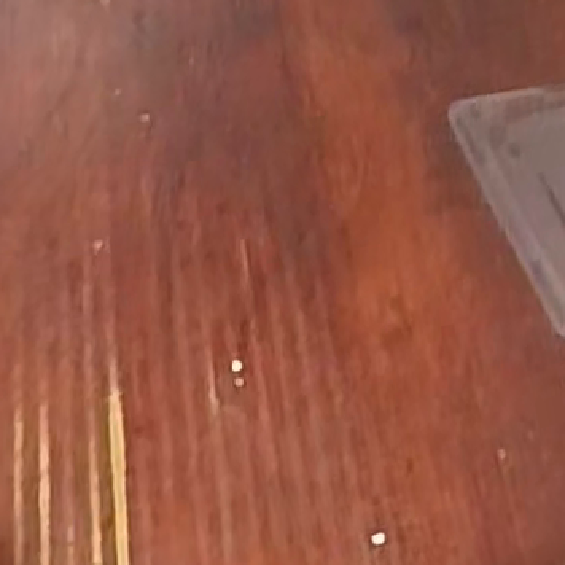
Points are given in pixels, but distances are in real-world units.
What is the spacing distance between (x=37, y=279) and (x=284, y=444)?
0.12 metres

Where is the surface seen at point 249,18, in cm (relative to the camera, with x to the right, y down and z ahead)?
(-1.5, -12.0, 47.2)

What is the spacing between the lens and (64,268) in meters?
0.42

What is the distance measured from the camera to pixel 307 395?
1.239 ft

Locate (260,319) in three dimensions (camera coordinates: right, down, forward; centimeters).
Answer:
(-0.8, 1.4, 39.5)

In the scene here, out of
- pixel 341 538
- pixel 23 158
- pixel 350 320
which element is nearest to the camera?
pixel 341 538

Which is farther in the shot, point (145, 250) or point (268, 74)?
point (268, 74)

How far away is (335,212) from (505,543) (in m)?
0.14

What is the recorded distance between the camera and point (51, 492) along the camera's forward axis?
0.37 m

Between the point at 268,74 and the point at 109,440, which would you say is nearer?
the point at 109,440

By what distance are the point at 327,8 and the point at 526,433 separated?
0.22 m

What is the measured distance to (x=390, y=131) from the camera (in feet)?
1.45

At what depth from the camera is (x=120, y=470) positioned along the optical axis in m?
0.37

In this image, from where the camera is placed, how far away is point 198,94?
45.3 cm

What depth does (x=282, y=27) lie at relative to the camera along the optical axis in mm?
471

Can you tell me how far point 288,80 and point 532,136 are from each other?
4.30 inches

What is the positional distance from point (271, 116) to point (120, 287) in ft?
0.33

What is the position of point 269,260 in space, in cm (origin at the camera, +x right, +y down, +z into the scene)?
(-0.5, -0.9, 40.8)

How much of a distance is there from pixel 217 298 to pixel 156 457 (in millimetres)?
63

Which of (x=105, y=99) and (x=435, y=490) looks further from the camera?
(x=105, y=99)

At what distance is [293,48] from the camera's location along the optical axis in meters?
0.47

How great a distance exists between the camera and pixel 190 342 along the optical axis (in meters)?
0.39

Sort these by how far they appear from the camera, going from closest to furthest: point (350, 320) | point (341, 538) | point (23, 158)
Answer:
1. point (341, 538)
2. point (350, 320)
3. point (23, 158)
